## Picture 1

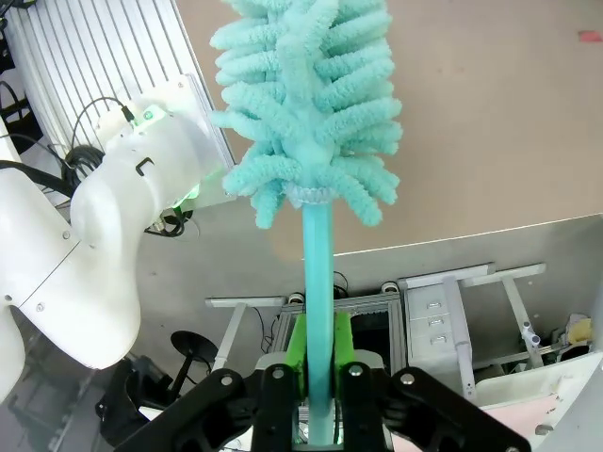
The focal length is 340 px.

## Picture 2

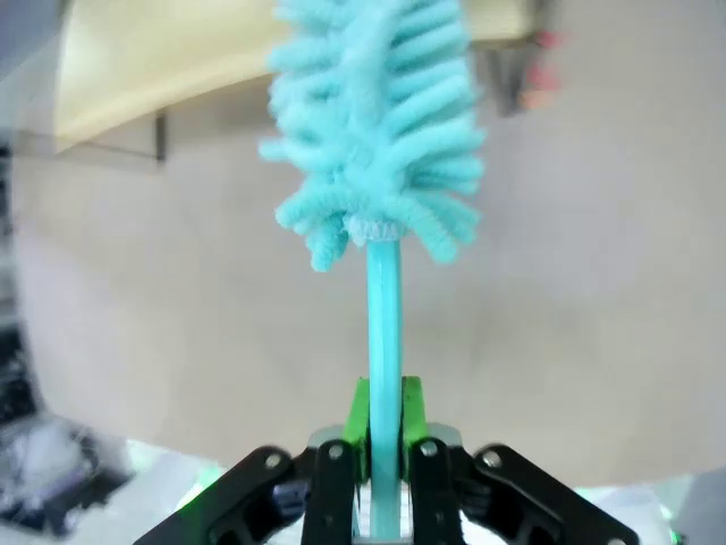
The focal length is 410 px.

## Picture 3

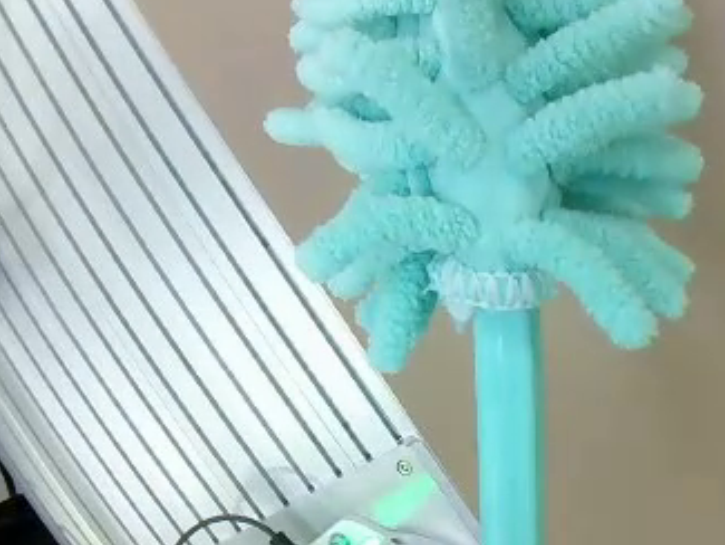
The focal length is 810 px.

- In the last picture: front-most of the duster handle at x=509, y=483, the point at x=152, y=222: duster handle at x=509, y=483
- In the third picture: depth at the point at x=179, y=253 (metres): 0.6
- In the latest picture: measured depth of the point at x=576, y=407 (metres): 0.3
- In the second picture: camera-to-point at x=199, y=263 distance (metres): 0.4
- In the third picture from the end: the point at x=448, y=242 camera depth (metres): 1.4
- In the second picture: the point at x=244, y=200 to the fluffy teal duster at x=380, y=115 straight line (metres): 0.3
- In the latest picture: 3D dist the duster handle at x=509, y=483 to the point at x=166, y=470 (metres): 0.6
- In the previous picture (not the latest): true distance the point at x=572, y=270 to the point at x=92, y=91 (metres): 0.5
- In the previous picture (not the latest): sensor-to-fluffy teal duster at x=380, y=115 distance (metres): 0.1
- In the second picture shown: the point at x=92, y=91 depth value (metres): 0.3
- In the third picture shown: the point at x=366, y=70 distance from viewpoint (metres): 0.1
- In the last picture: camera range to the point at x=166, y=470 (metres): 0.6
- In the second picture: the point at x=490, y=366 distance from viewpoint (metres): 0.4
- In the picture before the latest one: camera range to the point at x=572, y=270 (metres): 0.4
